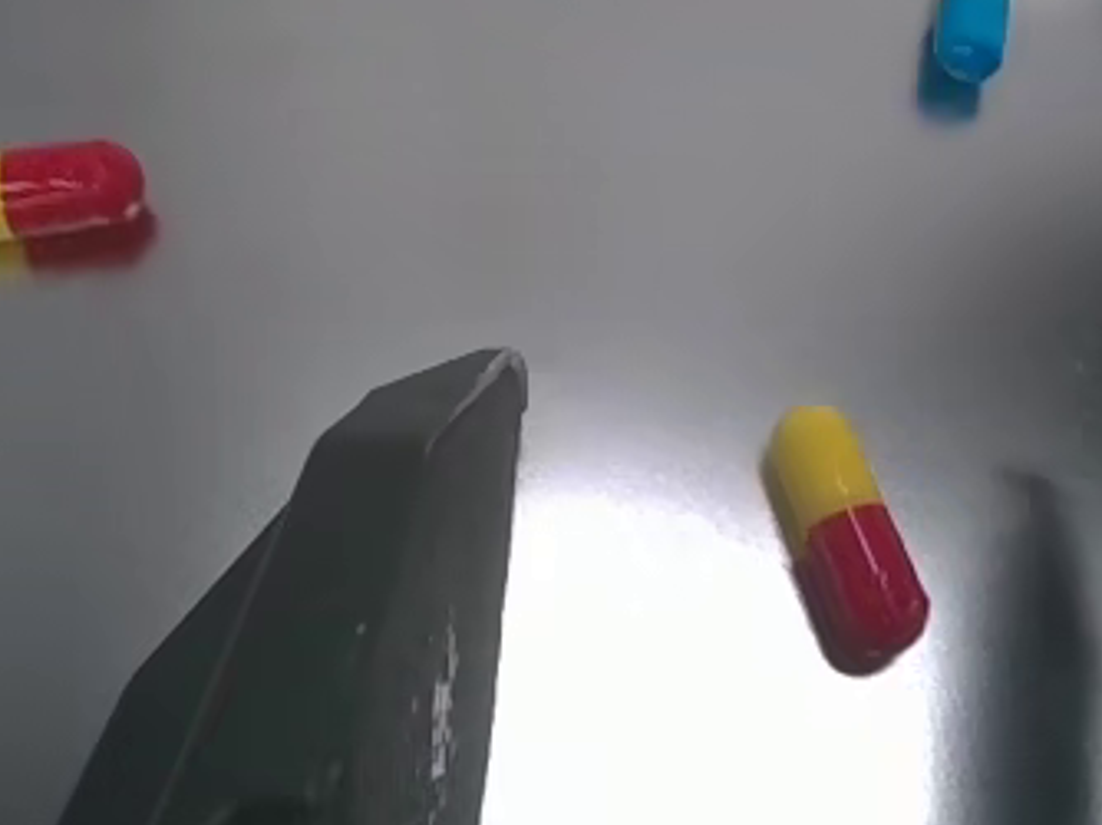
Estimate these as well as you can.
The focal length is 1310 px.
Prompt: Suppose you trimmed away the right half of the picture. Would most of the red-yellow capsule located at (849, 549) remain?
Response: no

Prompt: Is the red-yellow capsule located at (849, 549) closer to the image's left edge than to its right edge?
Response: no

